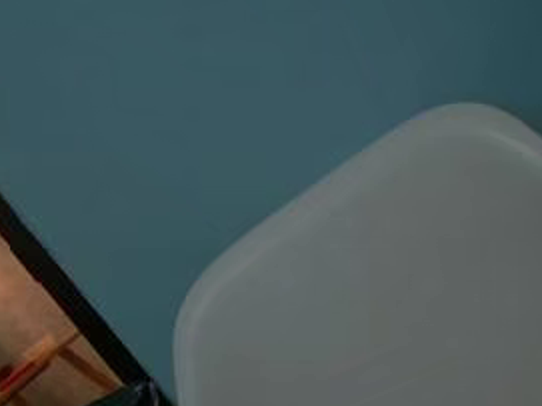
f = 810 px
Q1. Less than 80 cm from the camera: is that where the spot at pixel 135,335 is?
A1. yes

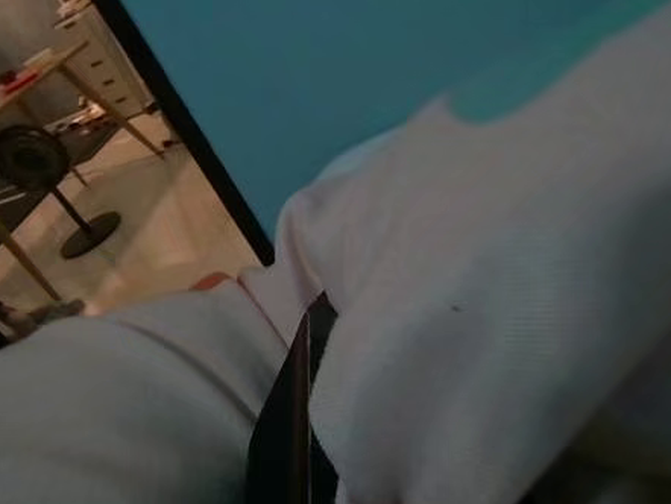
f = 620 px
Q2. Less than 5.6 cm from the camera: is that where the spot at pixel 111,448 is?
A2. no

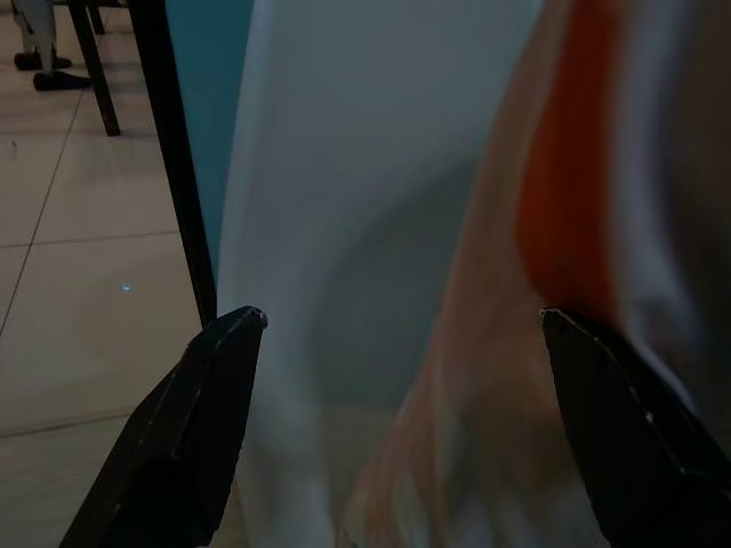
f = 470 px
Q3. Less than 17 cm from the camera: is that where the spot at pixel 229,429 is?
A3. yes

